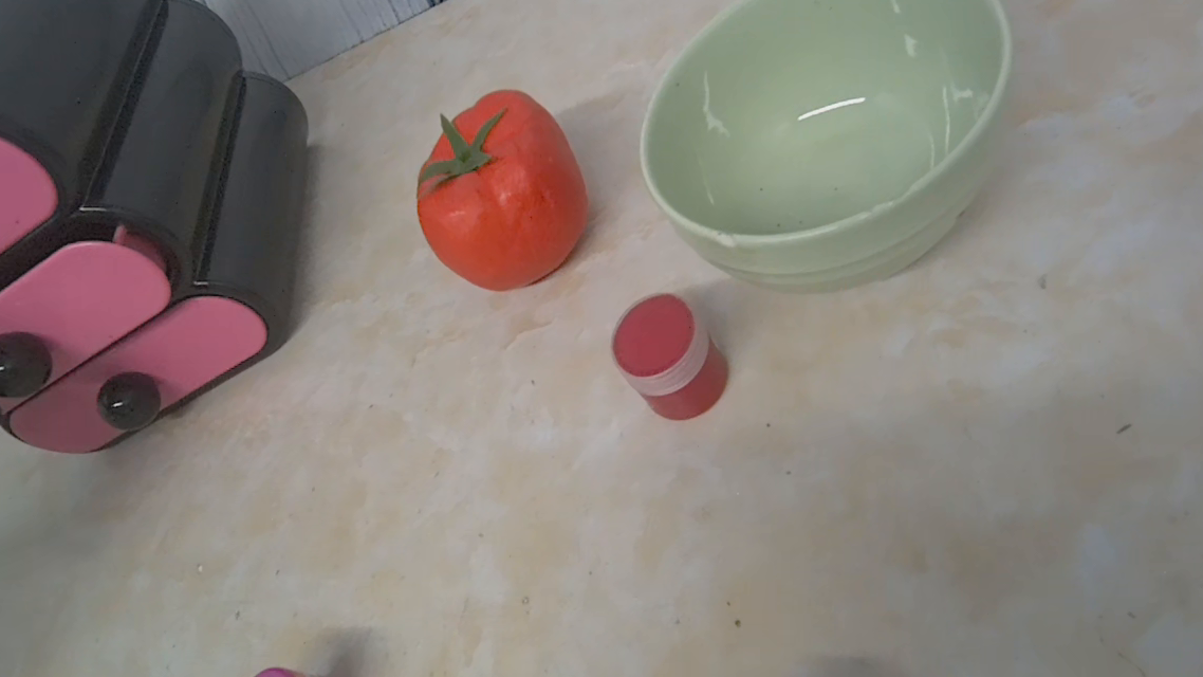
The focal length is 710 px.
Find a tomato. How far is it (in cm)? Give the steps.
Location: (498, 187)
Endpoints: (421, 229), (575, 159)
Apparent size = sqrt((575 - 421)^2 + (229 - 159)^2) = 169 px
Physical size: about 7.0 cm
Depth = focal length * physical size / apparent size = 710 * 7.0 / 169 = 29.4 cm
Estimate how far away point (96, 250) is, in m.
0.326
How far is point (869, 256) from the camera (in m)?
0.212
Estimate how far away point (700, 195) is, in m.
0.258
